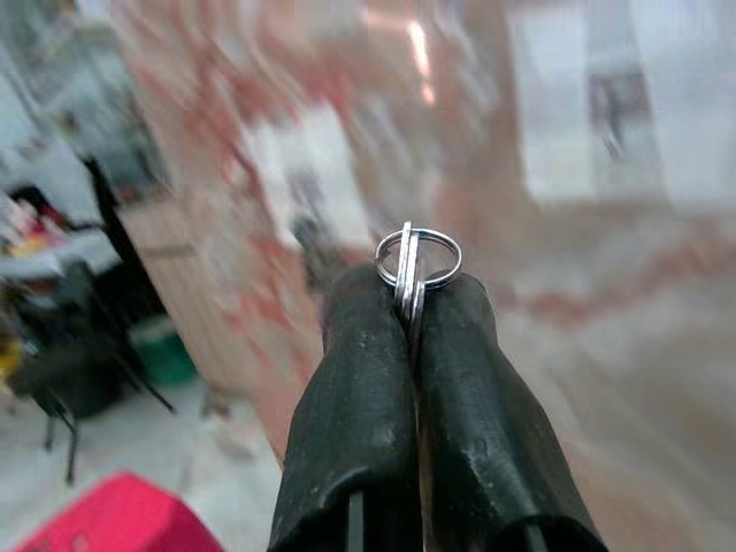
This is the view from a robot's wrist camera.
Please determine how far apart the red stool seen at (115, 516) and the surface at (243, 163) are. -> 724 mm
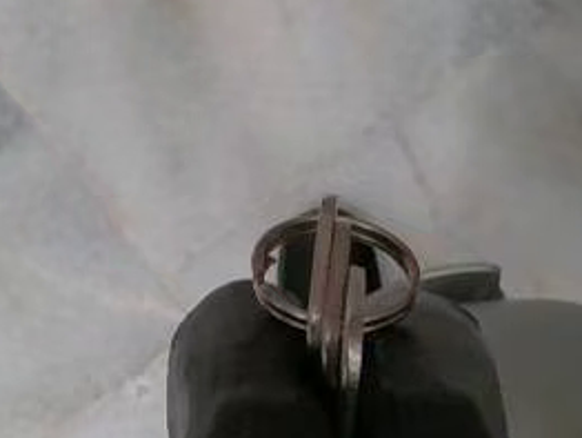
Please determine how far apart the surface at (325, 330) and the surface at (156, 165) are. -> 542 mm
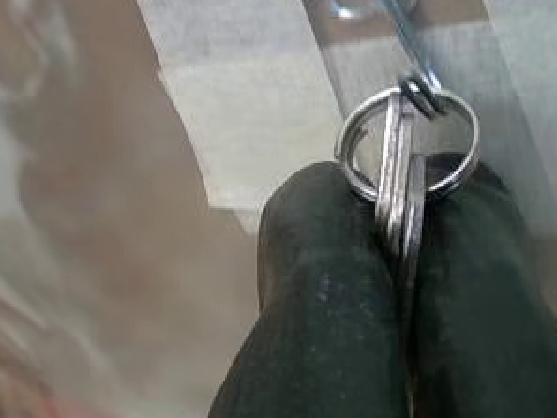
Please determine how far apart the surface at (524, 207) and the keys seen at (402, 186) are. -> 23 mm
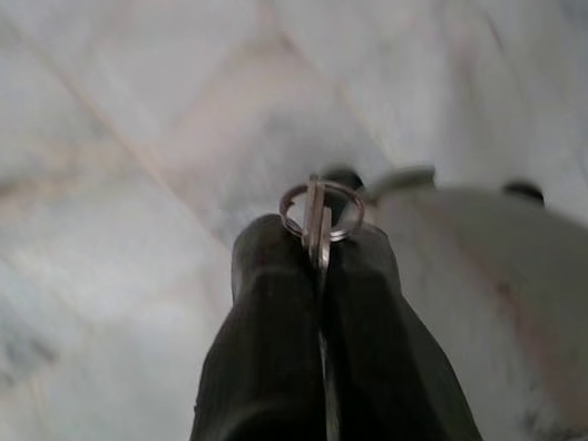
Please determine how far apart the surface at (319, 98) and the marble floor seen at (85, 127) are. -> 313 mm
